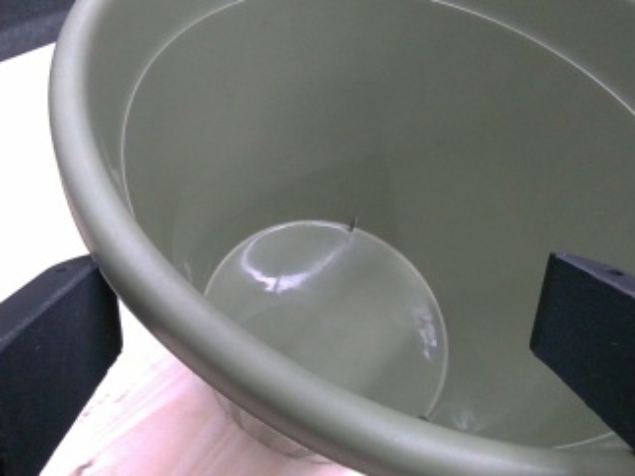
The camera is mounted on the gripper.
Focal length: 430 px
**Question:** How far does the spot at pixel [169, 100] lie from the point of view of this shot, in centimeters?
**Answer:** 15.3 cm or so.

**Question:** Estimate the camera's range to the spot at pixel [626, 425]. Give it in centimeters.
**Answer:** Depth: 7.4 cm.

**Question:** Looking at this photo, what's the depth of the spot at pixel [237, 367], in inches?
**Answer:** Its depth is about 2.7 in.

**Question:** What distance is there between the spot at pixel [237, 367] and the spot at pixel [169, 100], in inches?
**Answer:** About 4.7 in.

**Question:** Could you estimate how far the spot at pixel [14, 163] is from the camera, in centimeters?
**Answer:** Estimated at 31.1 cm.

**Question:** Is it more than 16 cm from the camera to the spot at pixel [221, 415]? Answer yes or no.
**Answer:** Yes.

